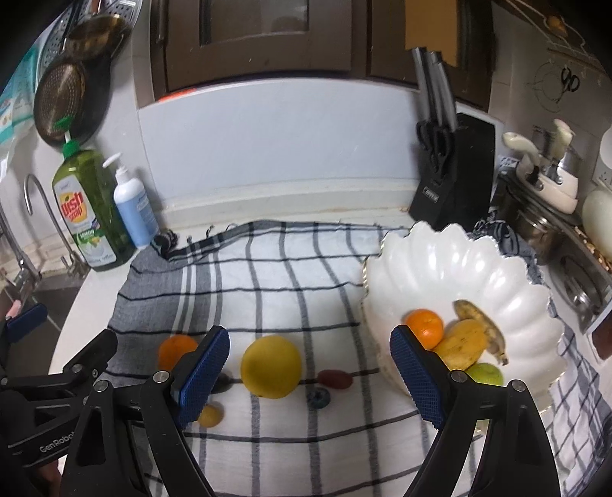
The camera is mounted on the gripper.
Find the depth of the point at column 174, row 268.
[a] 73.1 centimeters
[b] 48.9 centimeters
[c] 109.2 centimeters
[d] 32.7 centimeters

[d] 32.7 centimeters

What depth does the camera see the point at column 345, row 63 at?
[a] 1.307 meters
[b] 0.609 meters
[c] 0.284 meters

[c] 0.284 meters

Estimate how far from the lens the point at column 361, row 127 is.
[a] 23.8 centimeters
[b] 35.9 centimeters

[b] 35.9 centimeters

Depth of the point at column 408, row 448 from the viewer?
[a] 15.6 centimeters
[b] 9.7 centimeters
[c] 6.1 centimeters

[a] 15.6 centimeters

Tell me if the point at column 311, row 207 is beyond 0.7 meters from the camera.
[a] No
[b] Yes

[a] No

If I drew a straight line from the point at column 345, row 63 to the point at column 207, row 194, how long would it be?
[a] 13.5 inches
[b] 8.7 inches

[a] 13.5 inches

